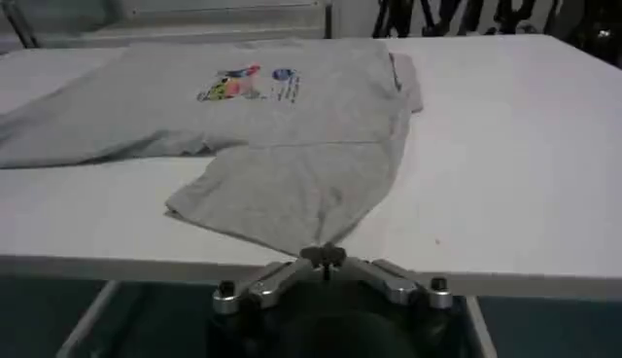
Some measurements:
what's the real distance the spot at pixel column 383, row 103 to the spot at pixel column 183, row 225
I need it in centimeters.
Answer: 28.2 centimeters
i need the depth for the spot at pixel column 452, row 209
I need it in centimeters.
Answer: 26.7 centimeters
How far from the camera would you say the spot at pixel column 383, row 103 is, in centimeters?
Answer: 41.2 centimeters
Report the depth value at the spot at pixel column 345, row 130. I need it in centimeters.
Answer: 36.6 centimeters
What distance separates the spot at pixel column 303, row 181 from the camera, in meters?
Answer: 0.294 meters
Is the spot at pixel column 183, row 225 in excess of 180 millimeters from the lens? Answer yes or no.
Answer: yes
